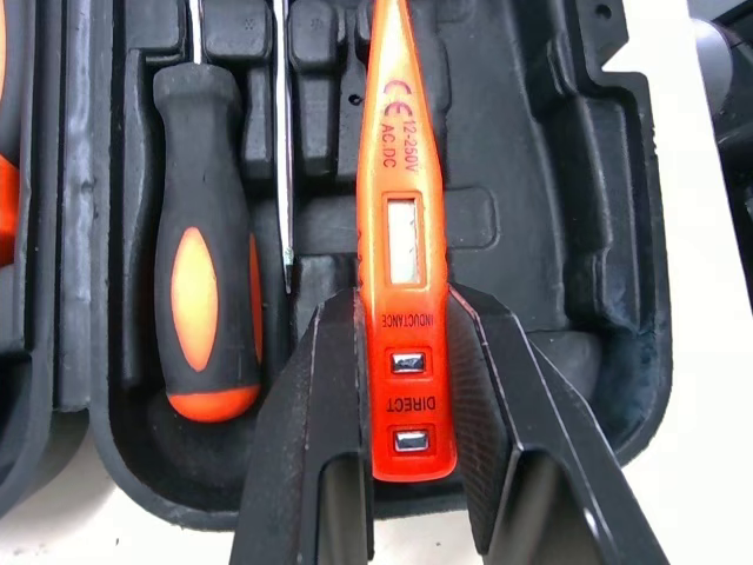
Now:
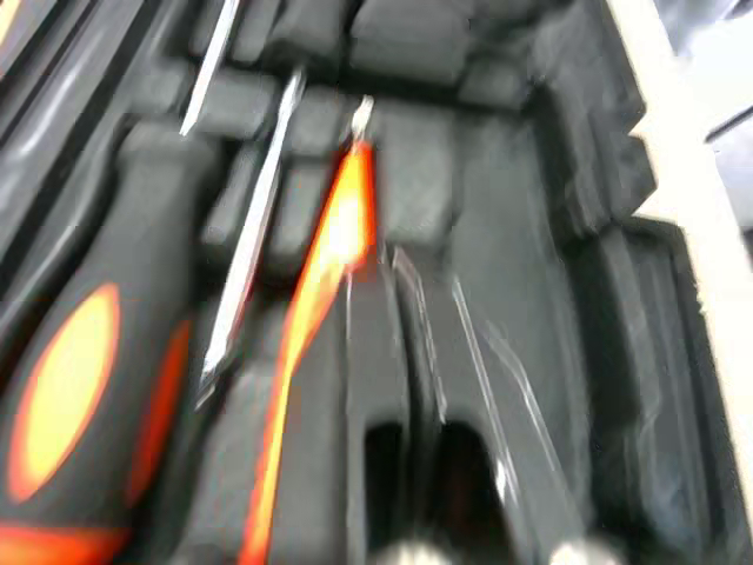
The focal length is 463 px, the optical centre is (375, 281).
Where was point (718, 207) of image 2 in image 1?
[682, 62]
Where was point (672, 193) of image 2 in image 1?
[641, 57]
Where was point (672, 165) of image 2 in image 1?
[644, 24]
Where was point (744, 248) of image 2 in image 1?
[700, 101]
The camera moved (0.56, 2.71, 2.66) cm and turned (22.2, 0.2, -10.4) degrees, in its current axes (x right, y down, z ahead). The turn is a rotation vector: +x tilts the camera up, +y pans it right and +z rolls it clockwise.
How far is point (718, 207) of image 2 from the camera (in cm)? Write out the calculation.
Same point in image 1: (682, 62)
Lens distortion: small
With the camera's turn undone = (682, 62) rotated by (-22.2, -0.2, 10.4) degrees = (673, 308)
Parallax in y = 308 - 207 = 101 px
Pixels from centre = 308 - 281 = 27 px
Depth = (focal length * move down - pixels from centre * move ahead) / parallax = (463 * 2.71 - 27 * 2.66) / 101 = (1254.73 - 71.82) / 101 = 1182.91 / 101 = 11.7 cm
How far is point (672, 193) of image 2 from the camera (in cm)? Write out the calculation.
Same point in image 1: (641, 57)
Lens distortion: small
With the camera's turn undone = (641, 57) rotated by (-22.2, -0.2, 10.4) degrees = (635, 297)
Parallax in y = 297 - 193 = 104 px
Pixels from centre = 297 - 281 = 16 px
Depth = (focal length * move down - pixels from centre * move ahead) / parallax = (463 * 2.71 - 16 * 2.66) / 104 = (1254.73 - 42.56) / 104 = 1212.17 / 104 = 11.7 cm
